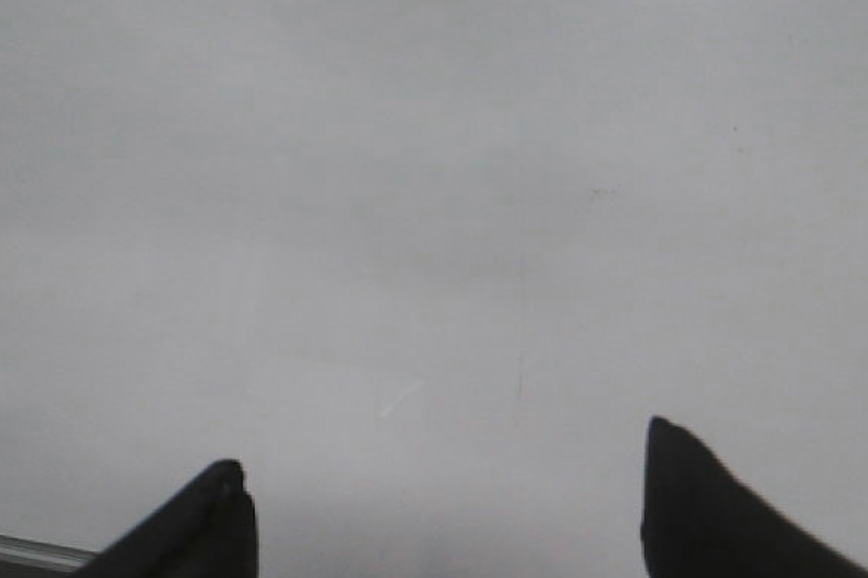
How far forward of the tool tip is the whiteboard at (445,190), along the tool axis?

About 201 millimetres.

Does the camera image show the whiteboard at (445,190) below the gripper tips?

No.

